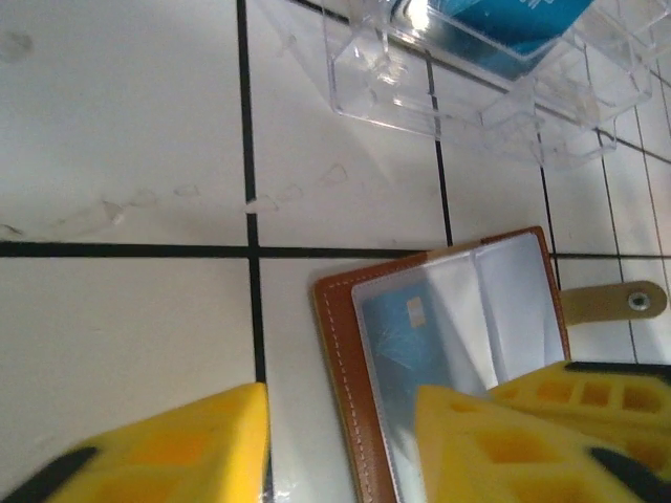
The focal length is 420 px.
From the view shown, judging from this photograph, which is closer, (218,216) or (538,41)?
(218,216)

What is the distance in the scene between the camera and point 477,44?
0.169m

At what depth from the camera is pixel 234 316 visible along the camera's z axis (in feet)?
0.415

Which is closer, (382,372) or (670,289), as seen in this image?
(382,372)

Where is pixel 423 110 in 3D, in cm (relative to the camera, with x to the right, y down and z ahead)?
(4.2, -6.7, 19.4)

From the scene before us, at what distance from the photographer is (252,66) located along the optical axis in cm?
14.3

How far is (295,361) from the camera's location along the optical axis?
136 millimetres

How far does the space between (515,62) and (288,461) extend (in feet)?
0.614

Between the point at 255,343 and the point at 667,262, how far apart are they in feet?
1.350

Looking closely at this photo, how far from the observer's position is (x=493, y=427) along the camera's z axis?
2.82 inches

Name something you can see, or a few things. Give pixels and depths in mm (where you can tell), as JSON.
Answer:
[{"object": "clear plastic box", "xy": [461, 100]}, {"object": "small brown leather card holder", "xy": [333, 346], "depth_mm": 144}, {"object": "blue credit card", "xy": [398, 335], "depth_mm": 155}, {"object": "white tiled worktop", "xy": [115, 136], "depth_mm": 114}]

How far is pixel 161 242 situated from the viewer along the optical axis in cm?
11.7

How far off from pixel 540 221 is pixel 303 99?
0.550ft

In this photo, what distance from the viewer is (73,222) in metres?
0.105

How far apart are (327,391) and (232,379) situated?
3.5cm

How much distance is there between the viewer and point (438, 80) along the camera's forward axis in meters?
0.205

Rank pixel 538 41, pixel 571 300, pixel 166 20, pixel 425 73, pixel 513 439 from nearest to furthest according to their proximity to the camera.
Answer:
pixel 513 439, pixel 166 20, pixel 538 41, pixel 425 73, pixel 571 300

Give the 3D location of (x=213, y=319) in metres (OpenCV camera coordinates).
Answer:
(-0.036, 0.019, 0.123)
